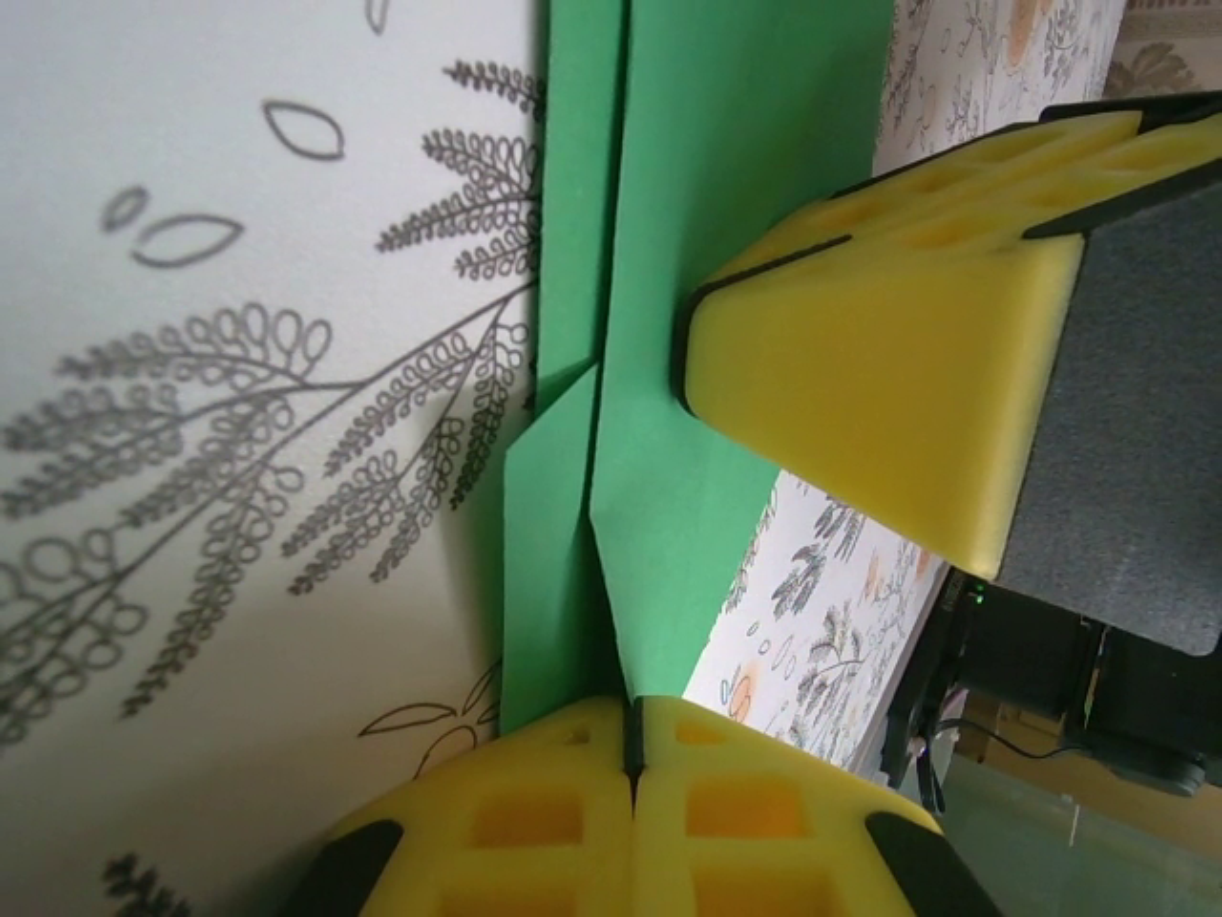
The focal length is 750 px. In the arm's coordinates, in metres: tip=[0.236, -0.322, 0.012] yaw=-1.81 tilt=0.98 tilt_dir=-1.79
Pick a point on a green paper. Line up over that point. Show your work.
Green paper: at (753, 96)
Spot straight below the gripper: (599, 716)
Gap right in the picture ≈ 0.033 m
Gap up in the picture ≈ 0.072 m
Picture right, in the arm's axes = (cos(yaw), sin(yaw)) = (cos(-1.81), sin(-1.81)) = (-0.237, -0.972)
Picture up, in the arm's axes = (-sin(yaw), cos(yaw)) = (0.972, -0.237)
Move = gap right × picture right + gap up × picture up = 0.033 × (-0.237, -0.972) + 0.072 × (0.972, -0.237) = (0.062, -0.049) m
New position = tip + move = (0.236, -0.322) + (0.062, -0.049) = (0.298, -0.371) m
Length of the move = √(0.062² + (-0.049)²) = 0.079 m
Lined up before the move (within 0.02 m)? 0.079 ≥ 0.02, so no
